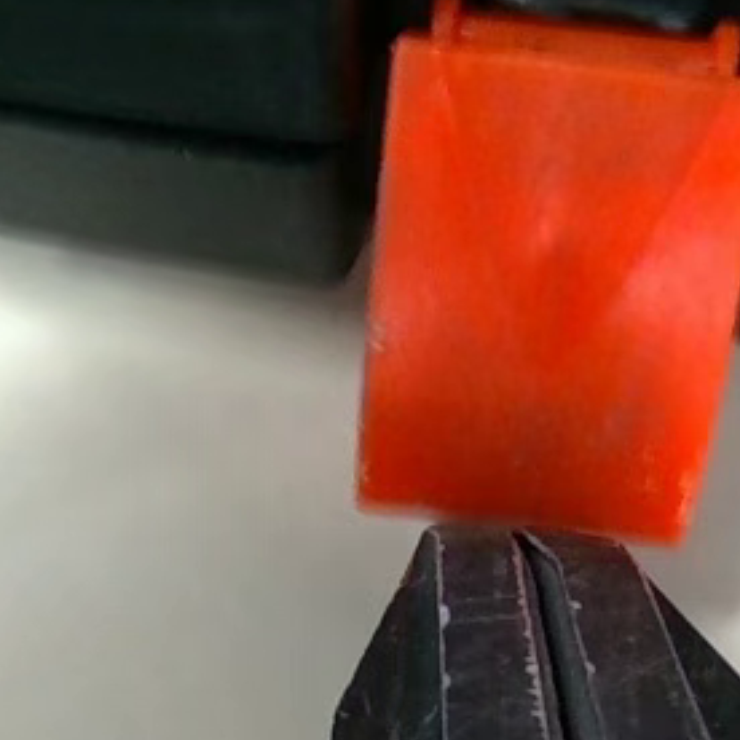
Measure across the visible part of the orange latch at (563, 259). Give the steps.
Real size ≈ 3.9 cm
Edge pixels: (533, 523), (590, 28)
Apparent size = √((590 − 533)² + (523 − 28)²) = 498 px
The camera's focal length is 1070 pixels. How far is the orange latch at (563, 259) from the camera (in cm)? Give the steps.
Depth = focal length × real size / apparent size = 1070 × 3.9 / 498 = 8.4 cm
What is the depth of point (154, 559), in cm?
10.6
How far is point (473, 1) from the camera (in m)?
0.08
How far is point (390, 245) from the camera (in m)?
0.08
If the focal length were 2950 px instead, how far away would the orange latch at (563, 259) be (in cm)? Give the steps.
Depth = focal length × real size / apparent size = 2950 × 3.9 / 498 = 23.1 cm
